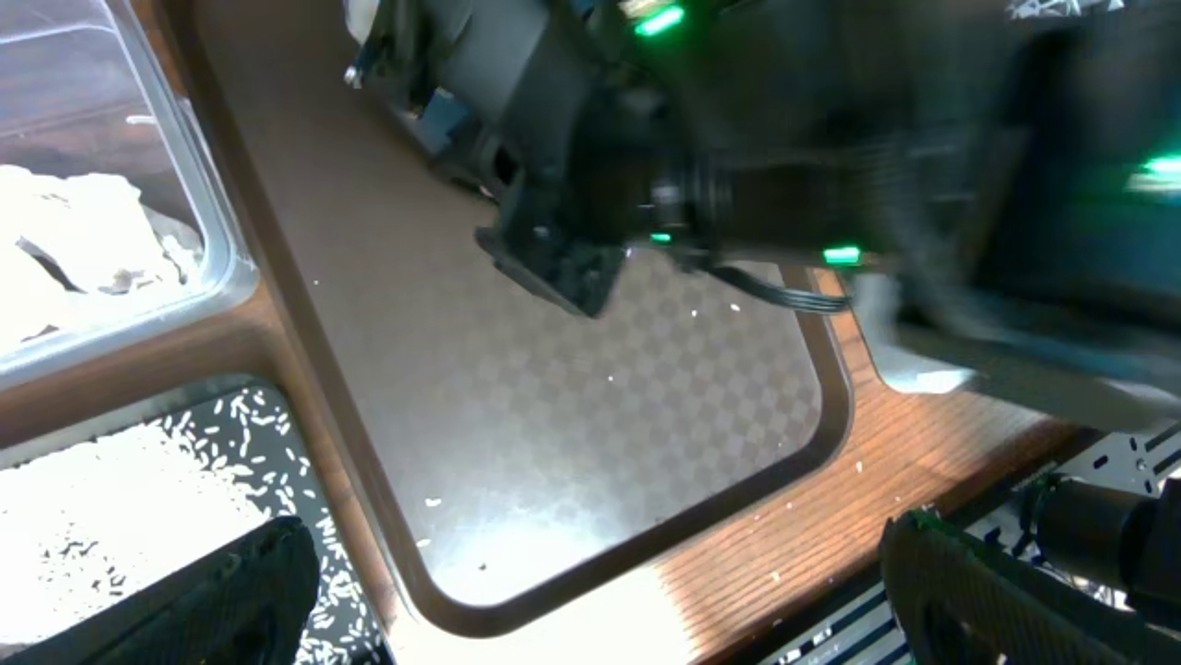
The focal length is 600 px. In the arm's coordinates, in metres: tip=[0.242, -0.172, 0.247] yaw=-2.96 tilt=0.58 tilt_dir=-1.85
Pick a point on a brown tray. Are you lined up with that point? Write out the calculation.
Brown tray: at (560, 436)
Where the gripper would land: (465, 417)
Gap right in the picture ≈ 0.055 m
Gap up in the picture ≈ -0.012 m
Picture right, in the arm's axes = (cos(yaw), sin(yaw)) = (cos(-2.96), sin(-2.96)) = (-0.984, -0.181)
Picture up, in the arm's axes = (-sin(yaw), cos(yaw)) = (0.181, -0.984)
Move = gap right × picture right + gap up × picture up = 0.055 × (-0.984, -0.181) + (-0.012) × (0.181, -0.984) = (-0.056, 0.002) m
Target = tip + move = (0.242, -0.172) + (-0.056, 0.002) = (0.186, -0.170) m
Length of the move = √((-0.056)² + 0.002²) = 0.056 m
Lined up (within 0.02 m)? 0.056 ≥ 0.02, so no
